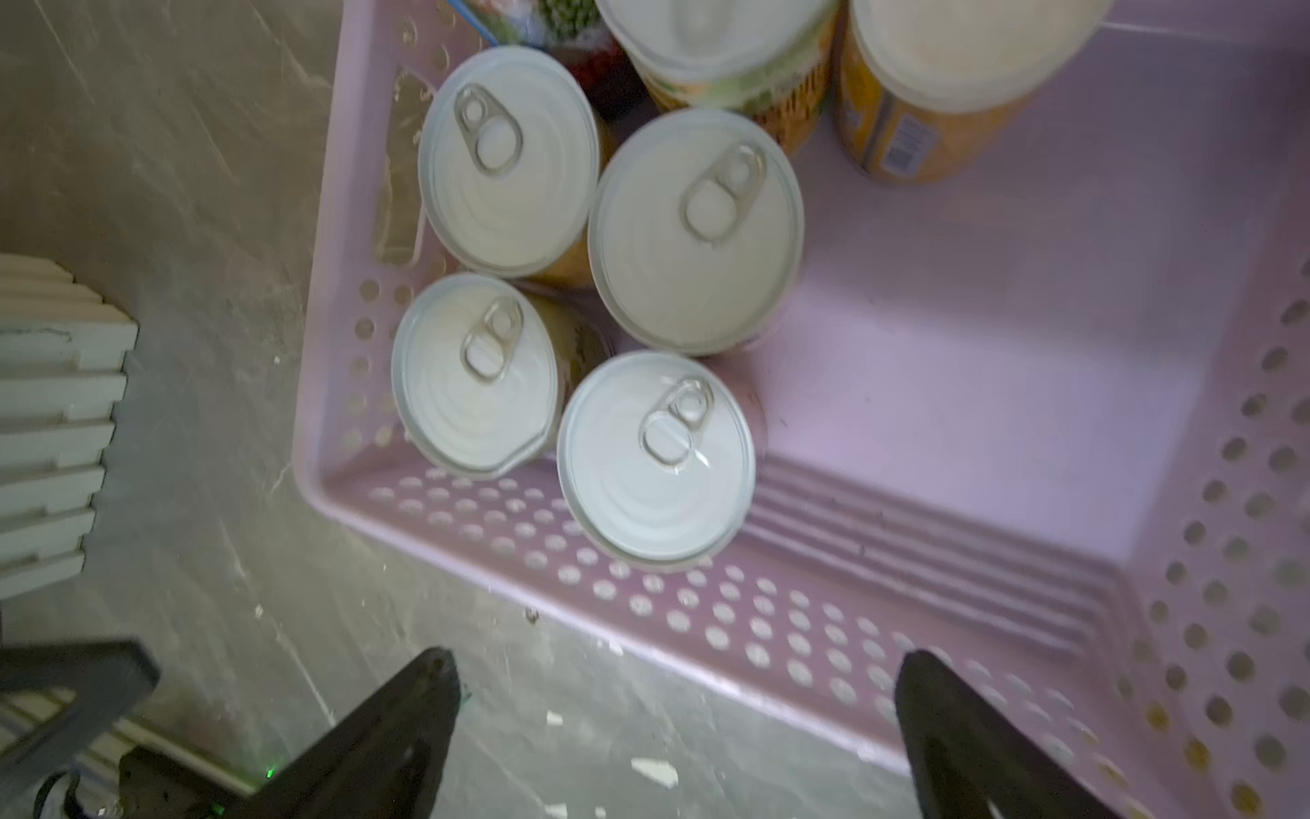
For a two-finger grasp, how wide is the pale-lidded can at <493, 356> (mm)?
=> 77 mm
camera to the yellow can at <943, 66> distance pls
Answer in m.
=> Its depth is about 0.126 m.
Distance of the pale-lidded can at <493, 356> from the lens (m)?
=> Approximately 0.180 m.
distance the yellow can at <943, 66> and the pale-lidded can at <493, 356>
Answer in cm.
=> Straight line: 16.8 cm.
